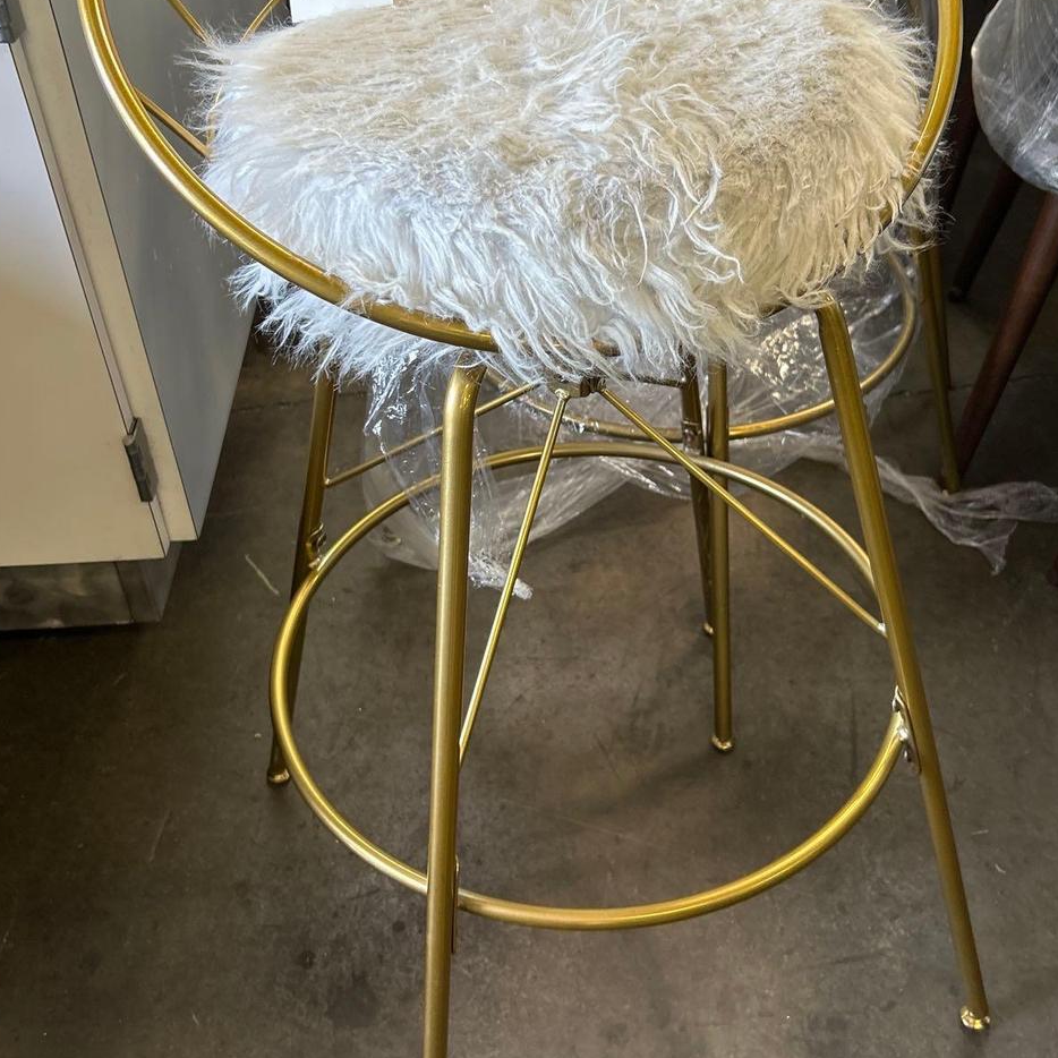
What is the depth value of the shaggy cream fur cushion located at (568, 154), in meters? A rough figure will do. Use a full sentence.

From where the picture was taken, the shaggy cream fur cushion located at (568, 154) is about 0.88 m away.

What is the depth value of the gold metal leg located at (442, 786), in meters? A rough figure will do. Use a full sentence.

From where the picture was taken, the gold metal leg located at (442, 786) is about 0.99 m away.

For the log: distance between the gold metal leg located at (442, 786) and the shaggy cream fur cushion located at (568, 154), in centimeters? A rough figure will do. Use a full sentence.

The gold metal leg located at (442, 786) and the shaggy cream fur cushion located at (568, 154) sit about 37 cm from each other.

